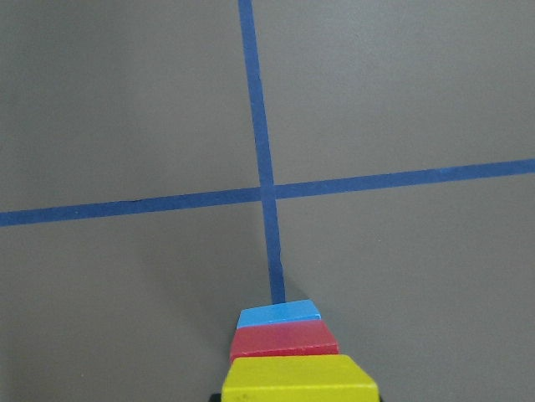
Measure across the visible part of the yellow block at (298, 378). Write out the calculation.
Real size ~ 5.2 cm
Edges: (226, 378), (370, 378)
Size in the image = 370 - 226 = 144 px
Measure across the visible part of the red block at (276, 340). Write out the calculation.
Real size ~ 5.1 cm
Edges: (231, 344), (333, 336)
Size in the image = sqrt((333 - 231)**2 + (344 - 336)**2) = 102 px
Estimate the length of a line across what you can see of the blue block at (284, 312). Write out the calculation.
Real size ~ 5.0 cm
Edges: (239, 317), (317, 309)
Size in the image = sqrt((317 - 239)**2 + (317 - 309)**2) = 78 px
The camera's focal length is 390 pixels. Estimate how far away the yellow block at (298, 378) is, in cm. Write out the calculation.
Depth = focal length * real size / size in the image = 390 * 5.2 / 144 = 14.1 cm
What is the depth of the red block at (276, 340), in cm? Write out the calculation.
Depth = focal length * real size / size in the image = 390 * 5.1 / 102 = 19.5 cm
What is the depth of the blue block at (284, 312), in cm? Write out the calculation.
Depth = focal length * real size / size in the image = 390 * 5.0 / 78 = 25.0 cm
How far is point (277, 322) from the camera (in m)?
0.225
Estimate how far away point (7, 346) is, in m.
0.272
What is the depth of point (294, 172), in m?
0.276
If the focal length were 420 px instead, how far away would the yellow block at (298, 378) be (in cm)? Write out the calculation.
Depth = focal length * real size / size in the image = 420 * 5.2 / 144 = 15.2 cm
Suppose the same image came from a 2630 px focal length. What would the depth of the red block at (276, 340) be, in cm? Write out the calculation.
Depth = focal length * real size / size in the image = 2630 * 5.1 / 102 = 131.5 cm
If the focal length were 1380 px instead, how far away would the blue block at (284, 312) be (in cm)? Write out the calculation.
Depth = focal length * real size / size in the image = 1380 * 5.0 / 78 = 88.5 cm
